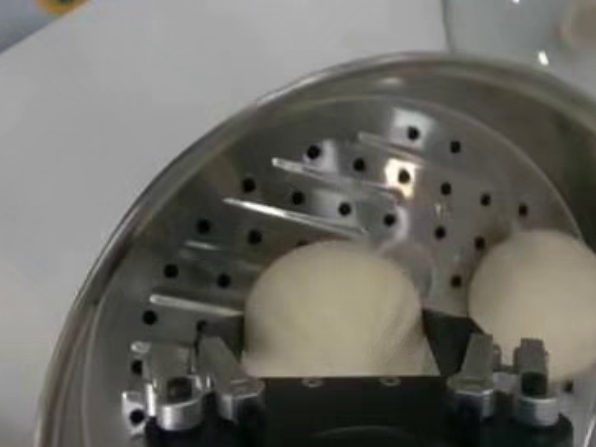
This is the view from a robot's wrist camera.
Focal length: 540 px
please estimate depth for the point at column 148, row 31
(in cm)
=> 37.5 cm
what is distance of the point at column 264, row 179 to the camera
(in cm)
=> 25.6 cm
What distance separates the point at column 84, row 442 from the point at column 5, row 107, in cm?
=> 23.3 cm
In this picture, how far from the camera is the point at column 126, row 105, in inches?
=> 14.7 in
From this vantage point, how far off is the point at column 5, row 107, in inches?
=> 14.1 in
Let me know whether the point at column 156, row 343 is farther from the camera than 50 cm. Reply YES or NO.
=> NO
